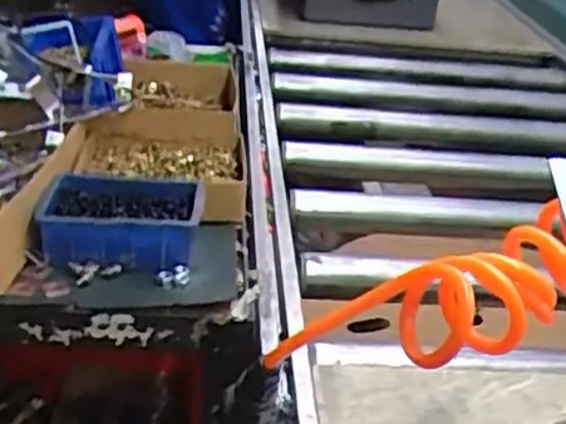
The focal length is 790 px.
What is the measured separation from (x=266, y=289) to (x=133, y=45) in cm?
49.3

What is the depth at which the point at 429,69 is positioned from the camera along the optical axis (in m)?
1.42

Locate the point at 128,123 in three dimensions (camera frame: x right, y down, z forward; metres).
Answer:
(-0.157, -0.090, 0.800)

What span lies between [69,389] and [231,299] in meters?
0.49

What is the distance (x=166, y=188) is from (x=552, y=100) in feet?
2.77

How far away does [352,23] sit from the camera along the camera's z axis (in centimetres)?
143.3

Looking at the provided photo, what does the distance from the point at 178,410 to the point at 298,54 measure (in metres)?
0.67

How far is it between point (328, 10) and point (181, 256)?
0.83 metres

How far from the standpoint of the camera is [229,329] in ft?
2.13

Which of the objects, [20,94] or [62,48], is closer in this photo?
[20,94]

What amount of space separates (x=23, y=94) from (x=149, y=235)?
0.21 meters

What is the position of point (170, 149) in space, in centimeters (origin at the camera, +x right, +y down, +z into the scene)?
(-11.8, -6.5, 82.0)

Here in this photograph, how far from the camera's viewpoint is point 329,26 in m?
1.44

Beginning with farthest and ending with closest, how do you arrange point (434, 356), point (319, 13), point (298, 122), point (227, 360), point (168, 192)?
point (319, 13) > point (298, 122) > point (168, 192) > point (227, 360) > point (434, 356)

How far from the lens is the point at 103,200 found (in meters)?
0.72

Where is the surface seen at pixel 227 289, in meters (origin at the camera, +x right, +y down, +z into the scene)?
(-0.047, 0.066, 0.672)

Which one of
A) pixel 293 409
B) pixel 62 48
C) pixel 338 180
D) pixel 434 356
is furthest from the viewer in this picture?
pixel 338 180

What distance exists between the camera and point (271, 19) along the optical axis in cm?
151.5

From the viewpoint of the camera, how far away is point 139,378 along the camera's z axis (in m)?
1.04

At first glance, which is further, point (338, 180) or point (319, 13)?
point (319, 13)

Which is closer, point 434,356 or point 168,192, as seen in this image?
point 434,356

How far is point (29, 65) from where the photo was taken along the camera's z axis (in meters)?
0.75

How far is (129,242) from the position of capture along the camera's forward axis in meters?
0.67
